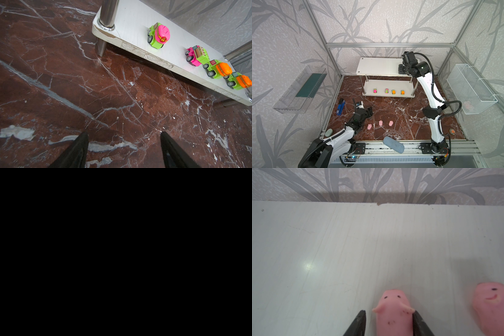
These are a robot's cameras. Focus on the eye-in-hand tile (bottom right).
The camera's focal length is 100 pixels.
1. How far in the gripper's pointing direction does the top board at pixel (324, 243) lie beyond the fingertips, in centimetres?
7.5 centimetres
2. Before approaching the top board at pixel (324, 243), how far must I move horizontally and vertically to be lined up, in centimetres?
left 8.6 centimetres; up 3.7 centimetres
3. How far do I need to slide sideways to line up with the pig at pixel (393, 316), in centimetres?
right 0.6 centimetres
